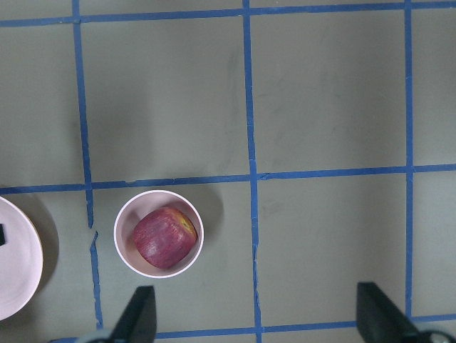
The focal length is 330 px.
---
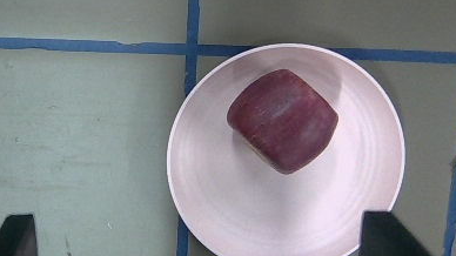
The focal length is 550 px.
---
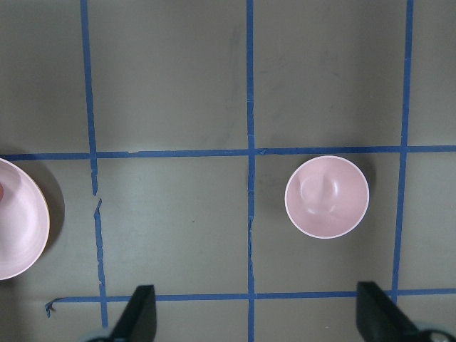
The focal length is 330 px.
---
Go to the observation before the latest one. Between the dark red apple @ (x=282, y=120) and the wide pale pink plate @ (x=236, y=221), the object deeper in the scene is the wide pale pink plate.
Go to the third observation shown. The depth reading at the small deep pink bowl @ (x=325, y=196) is 52.1 centimeters.
